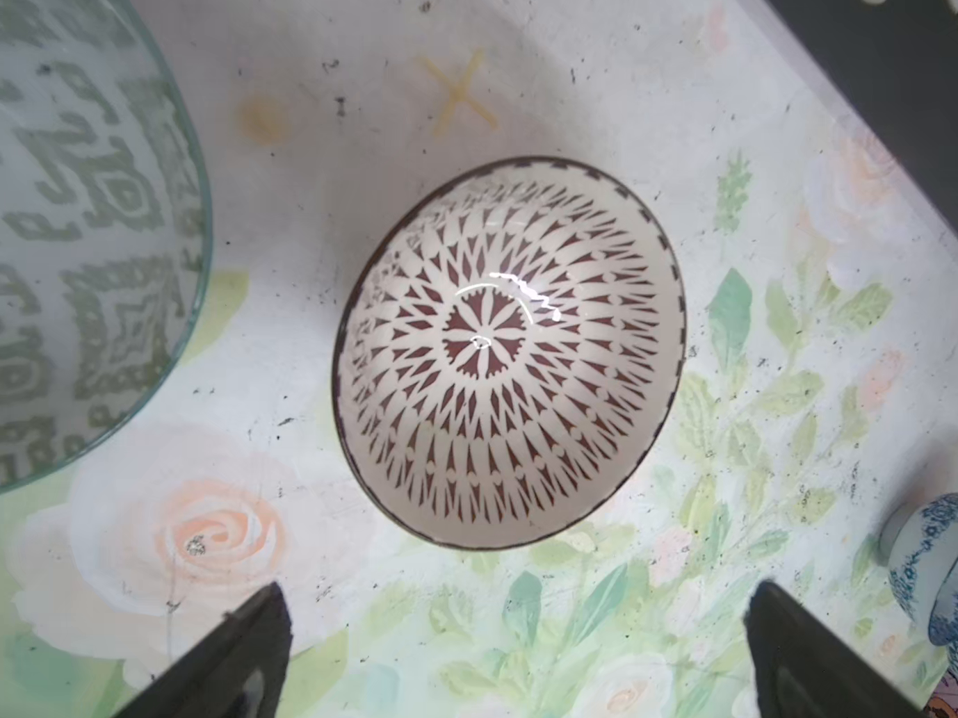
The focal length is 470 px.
Query: How far must the fingertips go to be at the grey-green bowl at (x=15, y=235)? [centimeters]
Result: 15.5 cm
